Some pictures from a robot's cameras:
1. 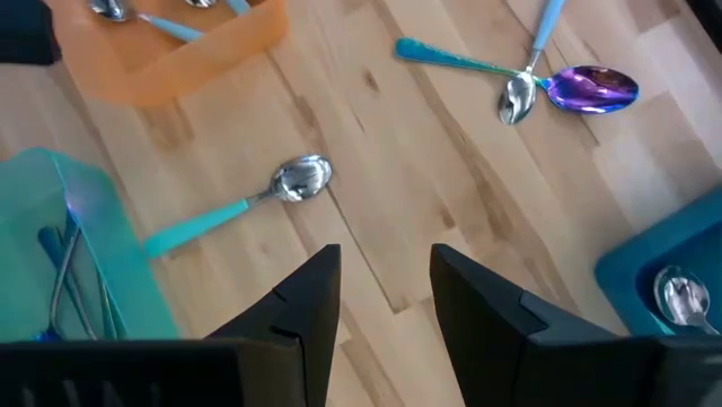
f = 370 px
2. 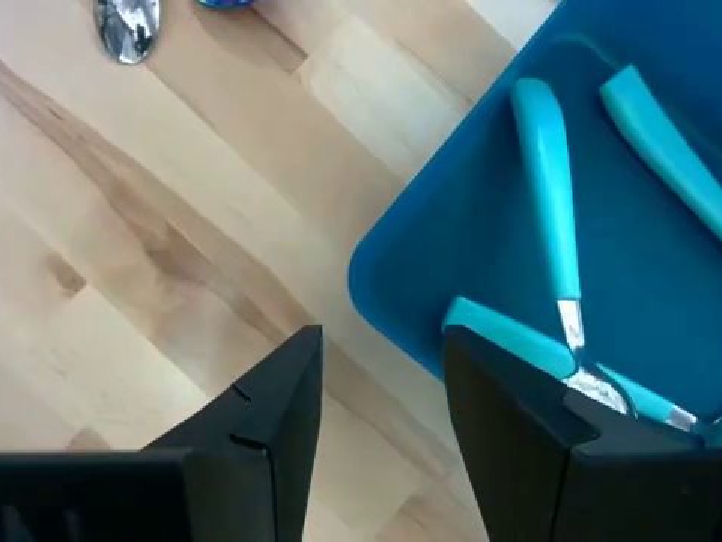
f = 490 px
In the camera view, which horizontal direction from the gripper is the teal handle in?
right

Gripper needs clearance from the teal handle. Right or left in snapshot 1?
right

